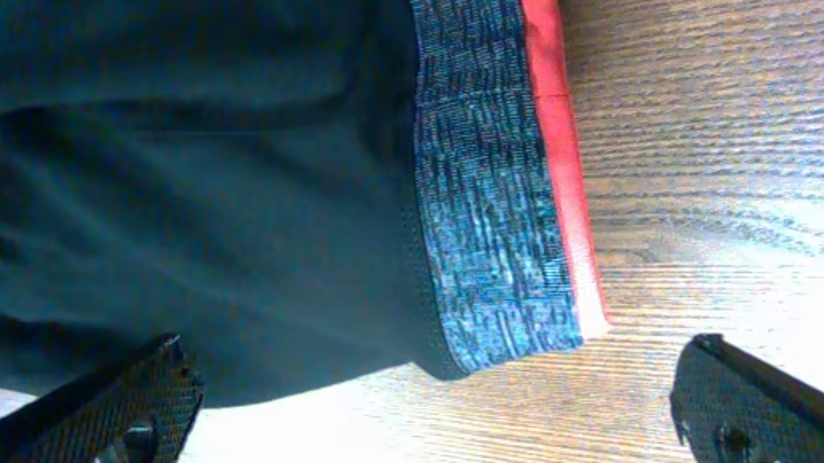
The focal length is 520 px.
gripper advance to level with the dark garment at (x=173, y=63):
0.113 m.
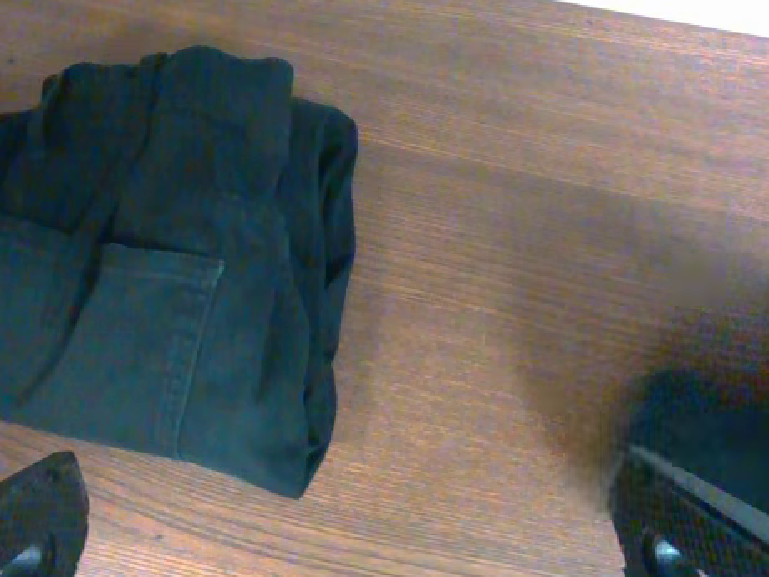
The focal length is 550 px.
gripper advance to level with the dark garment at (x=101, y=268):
0.161 m.
